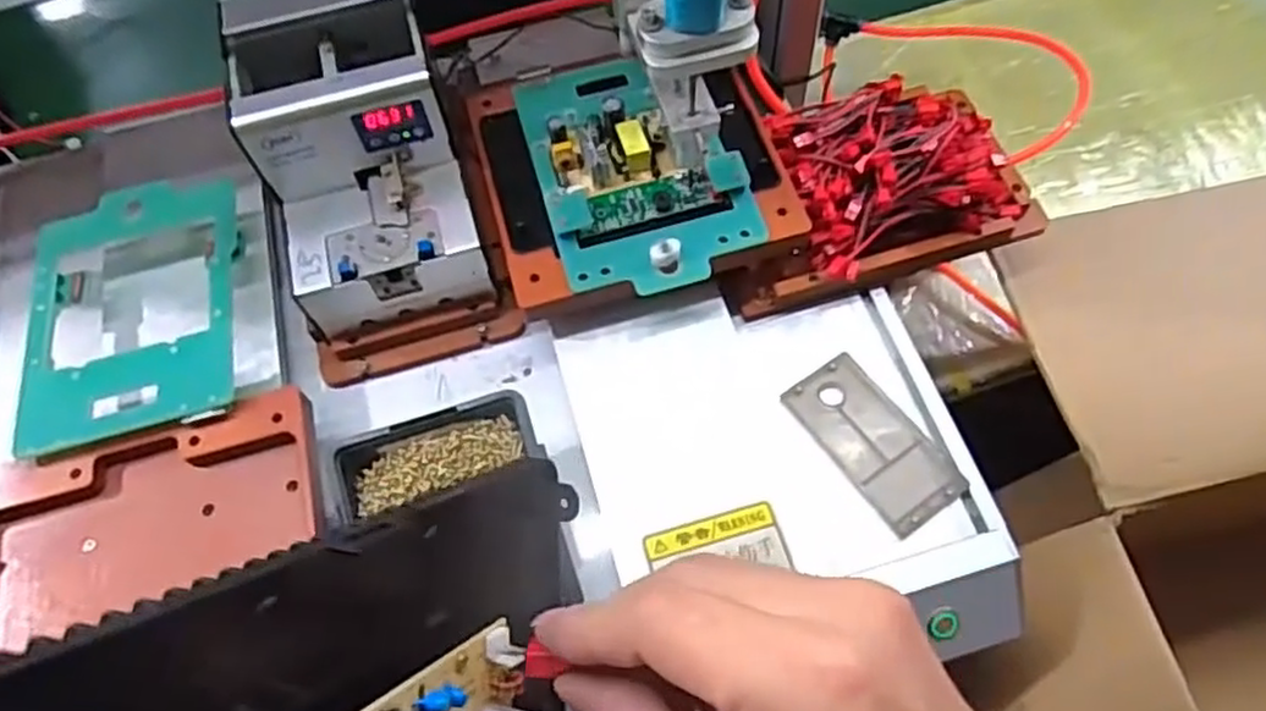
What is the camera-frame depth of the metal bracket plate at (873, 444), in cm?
54.7
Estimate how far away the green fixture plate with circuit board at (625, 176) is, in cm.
56.5
